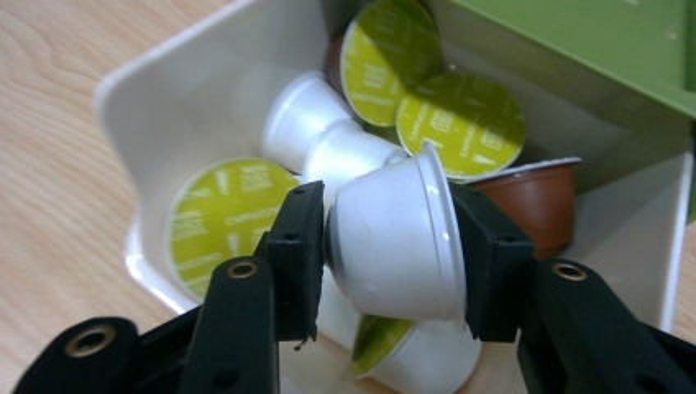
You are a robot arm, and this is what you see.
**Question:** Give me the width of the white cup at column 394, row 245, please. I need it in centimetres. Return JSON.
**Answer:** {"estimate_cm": 3.0}

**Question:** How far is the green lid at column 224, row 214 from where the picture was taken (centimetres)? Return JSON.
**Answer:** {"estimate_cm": 11.8}

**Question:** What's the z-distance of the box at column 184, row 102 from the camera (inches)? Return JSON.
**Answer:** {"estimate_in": 4.4}

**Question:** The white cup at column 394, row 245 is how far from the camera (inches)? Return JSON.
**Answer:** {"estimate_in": 3.1}

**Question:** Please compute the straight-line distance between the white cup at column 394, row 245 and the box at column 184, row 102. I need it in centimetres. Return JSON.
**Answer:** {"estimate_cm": 7.9}

